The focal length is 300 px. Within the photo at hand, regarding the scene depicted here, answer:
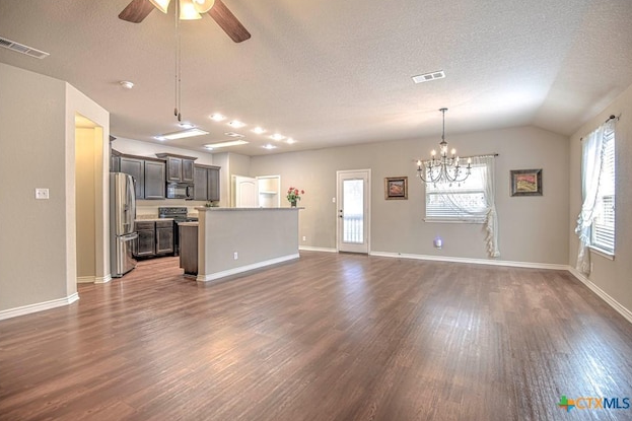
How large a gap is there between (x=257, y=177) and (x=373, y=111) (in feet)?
17.2

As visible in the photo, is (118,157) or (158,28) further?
(118,157)

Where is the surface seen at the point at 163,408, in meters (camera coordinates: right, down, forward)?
(-0.87, 1.14, 1.75)

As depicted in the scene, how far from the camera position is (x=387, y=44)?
2754mm

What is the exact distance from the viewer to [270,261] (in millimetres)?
6076

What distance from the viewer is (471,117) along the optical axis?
16.6ft

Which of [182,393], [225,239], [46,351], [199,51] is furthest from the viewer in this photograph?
[225,239]

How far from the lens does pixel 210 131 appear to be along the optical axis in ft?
20.0

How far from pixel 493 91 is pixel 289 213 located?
14.2 feet

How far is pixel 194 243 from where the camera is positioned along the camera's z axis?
4977mm

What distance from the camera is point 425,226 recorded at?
21.7 feet

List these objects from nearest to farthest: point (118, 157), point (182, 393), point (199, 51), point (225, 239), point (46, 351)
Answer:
point (182, 393) < point (46, 351) < point (199, 51) < point (225, 239) < point (118, 157)

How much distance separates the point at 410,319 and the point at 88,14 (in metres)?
3.89

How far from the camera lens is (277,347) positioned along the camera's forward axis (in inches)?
98.9

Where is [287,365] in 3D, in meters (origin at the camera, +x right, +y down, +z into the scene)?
(-0.21, 1.14, 2.22)

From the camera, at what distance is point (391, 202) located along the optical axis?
706 centimetres

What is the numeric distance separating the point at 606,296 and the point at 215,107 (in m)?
5.79

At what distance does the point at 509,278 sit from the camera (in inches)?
191

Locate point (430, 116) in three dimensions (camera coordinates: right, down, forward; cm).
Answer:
(191, -157, 500)

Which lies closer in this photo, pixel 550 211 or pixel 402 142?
pixel 550 211

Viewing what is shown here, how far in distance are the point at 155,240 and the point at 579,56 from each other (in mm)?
7580

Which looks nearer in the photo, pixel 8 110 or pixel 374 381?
pixel 374 381

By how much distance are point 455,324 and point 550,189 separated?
163 inches
